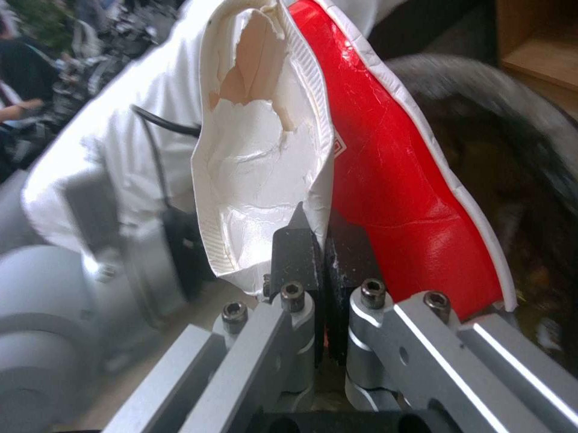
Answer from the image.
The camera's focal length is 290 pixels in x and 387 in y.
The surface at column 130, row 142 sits 25.8 inches from the camera.
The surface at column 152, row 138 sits 25.9 inches from the camera.
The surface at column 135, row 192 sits 27.1 inches from the camera.
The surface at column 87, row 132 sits 25.1 inches from the camera.
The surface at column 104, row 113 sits 25.3 inches from the camera.
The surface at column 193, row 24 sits 23.9 inches from the camera.
